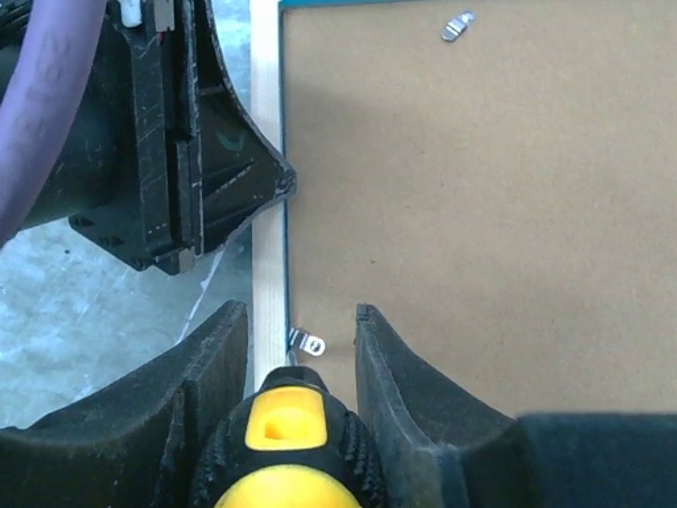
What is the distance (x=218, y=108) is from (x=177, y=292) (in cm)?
10.8

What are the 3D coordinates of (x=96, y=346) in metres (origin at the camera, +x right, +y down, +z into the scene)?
(-0.120, 0.046, 0.280)

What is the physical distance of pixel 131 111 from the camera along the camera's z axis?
169 mm

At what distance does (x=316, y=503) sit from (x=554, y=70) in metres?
0.280

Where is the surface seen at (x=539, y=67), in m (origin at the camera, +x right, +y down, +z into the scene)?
(0.104, -0.097, 0.299)

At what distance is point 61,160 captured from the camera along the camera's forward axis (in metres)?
0.163

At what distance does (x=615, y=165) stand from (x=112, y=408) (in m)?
0.274

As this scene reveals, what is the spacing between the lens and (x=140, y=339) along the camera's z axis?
0.281 m

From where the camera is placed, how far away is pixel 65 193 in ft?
0.554

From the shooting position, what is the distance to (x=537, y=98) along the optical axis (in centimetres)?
29.5

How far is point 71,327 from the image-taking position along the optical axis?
28.3 centimetres

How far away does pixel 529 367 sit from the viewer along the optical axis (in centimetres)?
26.4

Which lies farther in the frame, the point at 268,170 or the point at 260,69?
the point at 260,69

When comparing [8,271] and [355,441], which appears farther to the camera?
[8,271]

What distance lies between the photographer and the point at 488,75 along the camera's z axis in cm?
29.9

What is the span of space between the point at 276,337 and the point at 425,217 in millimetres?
93

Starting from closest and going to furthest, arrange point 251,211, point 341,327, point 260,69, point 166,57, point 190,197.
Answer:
point 166,57
point 190,197
point 251,211
point 341,327
point 260,69

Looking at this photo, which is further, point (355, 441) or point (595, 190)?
point (595, 190)

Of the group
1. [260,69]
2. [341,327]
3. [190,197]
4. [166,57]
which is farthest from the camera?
[260,69]

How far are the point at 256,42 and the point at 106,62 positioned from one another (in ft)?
0.497

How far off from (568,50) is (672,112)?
61 mm

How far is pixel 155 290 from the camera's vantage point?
0.285 metres

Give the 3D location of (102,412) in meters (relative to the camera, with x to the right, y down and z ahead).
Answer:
(-0.032, 0.022, 0.077)
